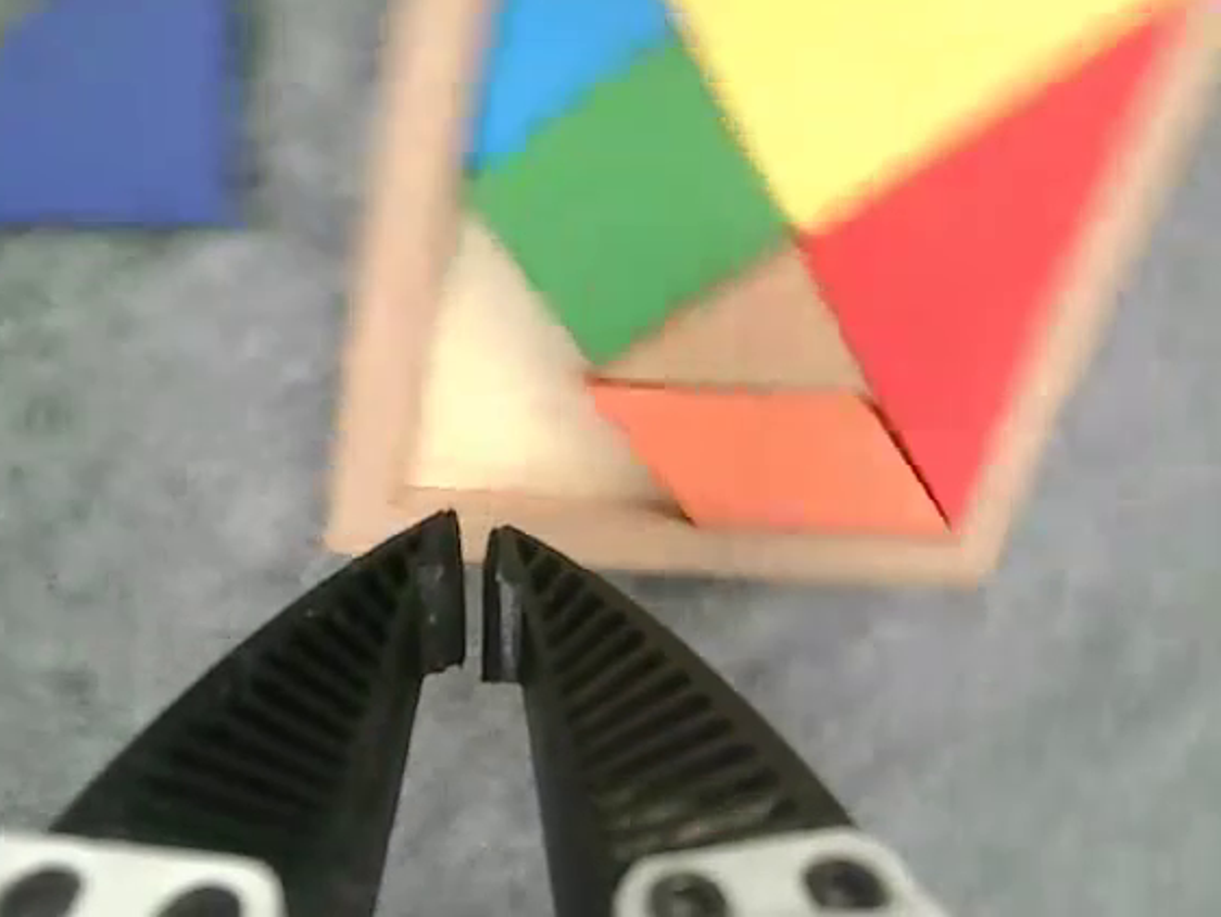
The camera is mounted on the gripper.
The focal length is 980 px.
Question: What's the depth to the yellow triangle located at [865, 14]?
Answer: 145 millimeters.

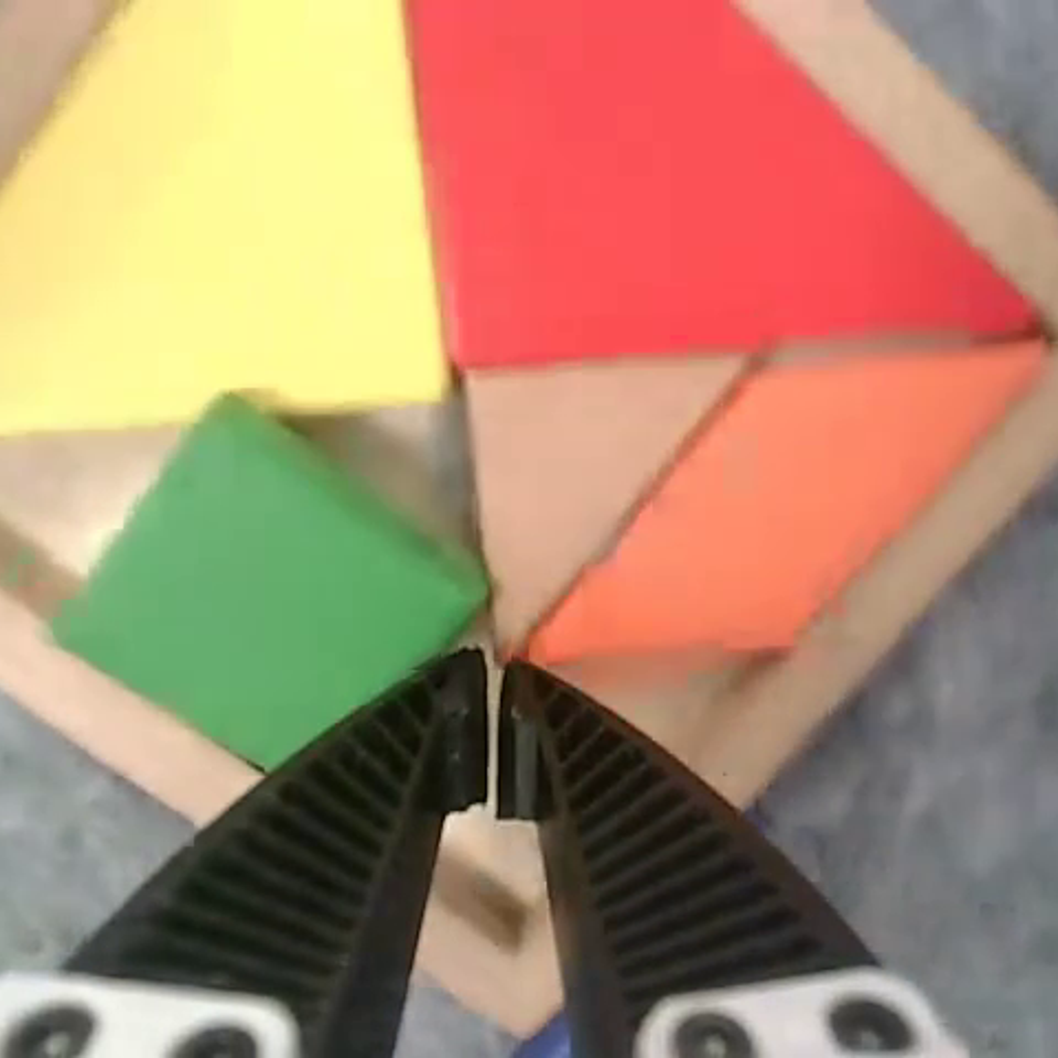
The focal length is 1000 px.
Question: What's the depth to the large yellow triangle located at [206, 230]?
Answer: 110 millimeters.

